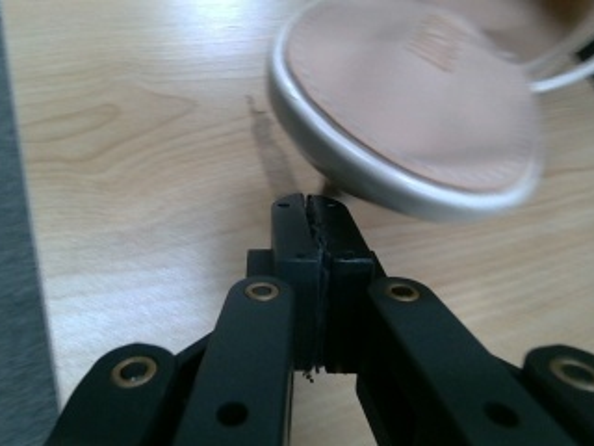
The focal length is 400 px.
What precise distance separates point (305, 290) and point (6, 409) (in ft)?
2.329

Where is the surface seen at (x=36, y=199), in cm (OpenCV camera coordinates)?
(-7.4, -0.7, 10.8)

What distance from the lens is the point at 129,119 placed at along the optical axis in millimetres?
126

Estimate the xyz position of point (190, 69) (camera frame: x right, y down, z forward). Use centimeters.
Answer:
(-3.8, -5.4, 14.0)

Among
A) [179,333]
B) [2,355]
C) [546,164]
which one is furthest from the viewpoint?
[2,355]

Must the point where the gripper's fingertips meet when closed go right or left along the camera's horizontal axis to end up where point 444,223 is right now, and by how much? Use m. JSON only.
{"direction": "right", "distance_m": 0.048}

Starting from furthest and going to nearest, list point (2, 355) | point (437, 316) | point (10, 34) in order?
point (2, 355) > point (10, 34) > point (437, 316)

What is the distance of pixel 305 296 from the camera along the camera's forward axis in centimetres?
8.0

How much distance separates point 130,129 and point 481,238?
12.3cm

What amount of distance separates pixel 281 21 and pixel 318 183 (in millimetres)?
74

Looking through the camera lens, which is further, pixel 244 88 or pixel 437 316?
pixel 244 88

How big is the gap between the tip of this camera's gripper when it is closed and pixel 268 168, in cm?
3.0

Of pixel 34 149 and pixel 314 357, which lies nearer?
pixel 314 357

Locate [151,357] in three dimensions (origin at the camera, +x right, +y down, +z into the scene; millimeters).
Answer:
(-22, 20, 59)

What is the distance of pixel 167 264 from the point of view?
0.362 ft

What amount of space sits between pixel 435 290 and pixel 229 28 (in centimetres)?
12.1

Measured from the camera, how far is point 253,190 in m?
0.128

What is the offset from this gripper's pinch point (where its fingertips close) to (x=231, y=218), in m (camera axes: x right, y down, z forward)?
(-0.021, -0.003, 0.009)

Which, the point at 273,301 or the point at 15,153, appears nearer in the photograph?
the point at 273,301

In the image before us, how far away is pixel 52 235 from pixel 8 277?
0.687m

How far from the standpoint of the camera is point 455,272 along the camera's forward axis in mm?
136

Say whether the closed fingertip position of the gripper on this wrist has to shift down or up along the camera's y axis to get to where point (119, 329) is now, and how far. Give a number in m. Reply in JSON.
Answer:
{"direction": "down", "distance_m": 0.025}

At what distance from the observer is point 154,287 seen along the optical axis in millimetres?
107

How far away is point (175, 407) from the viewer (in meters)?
0.056

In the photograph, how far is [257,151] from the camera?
13.4 cm

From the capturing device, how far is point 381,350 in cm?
7.0

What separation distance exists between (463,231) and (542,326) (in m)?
0.039
